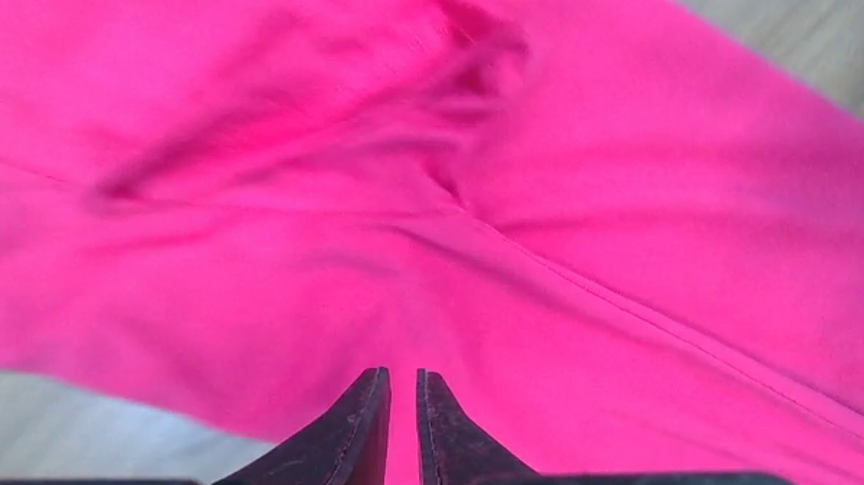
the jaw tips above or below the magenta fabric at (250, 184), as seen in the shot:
below
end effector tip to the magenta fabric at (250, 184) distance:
8.4 cm
